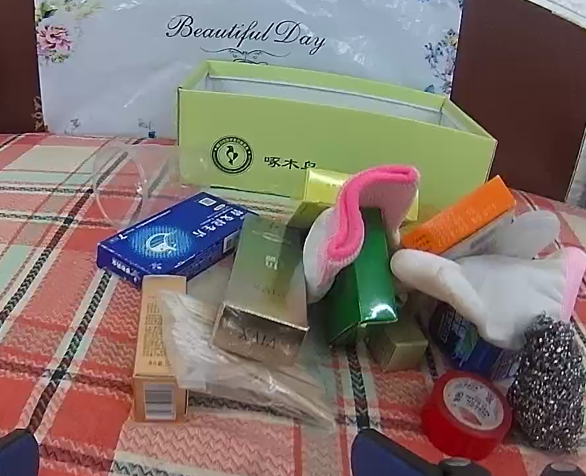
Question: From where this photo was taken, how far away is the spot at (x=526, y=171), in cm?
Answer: About 59.3 centimetres

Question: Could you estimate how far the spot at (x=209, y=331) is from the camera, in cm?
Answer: About 22.4 centimetres

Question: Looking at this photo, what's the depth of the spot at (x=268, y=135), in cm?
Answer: About 40.5 centimetres

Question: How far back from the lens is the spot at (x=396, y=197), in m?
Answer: About 0.227 metres

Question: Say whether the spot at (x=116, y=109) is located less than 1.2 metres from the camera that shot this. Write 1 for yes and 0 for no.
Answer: 1

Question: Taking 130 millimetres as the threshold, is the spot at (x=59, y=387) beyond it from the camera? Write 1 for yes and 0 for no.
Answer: 1

